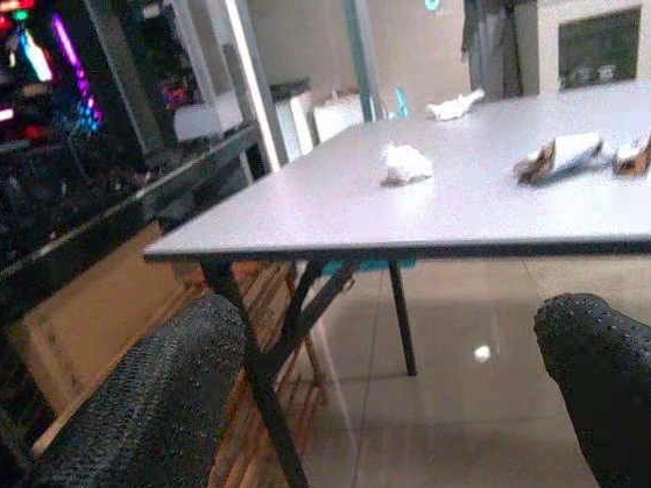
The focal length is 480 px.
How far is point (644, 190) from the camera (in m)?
0.428
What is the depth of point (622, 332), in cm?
7.8
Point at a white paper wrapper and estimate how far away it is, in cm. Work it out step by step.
Pixel: (405, 165)
Edges: (384, 164), (431, 164)
Size in pixels = 431 − 384 = 47 px
Real size ≈ 5.9 cm
Depth = focal length × real size / size in pixels = 480 × 5.9 / 47 = 60.3 cm
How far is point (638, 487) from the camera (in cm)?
7.0
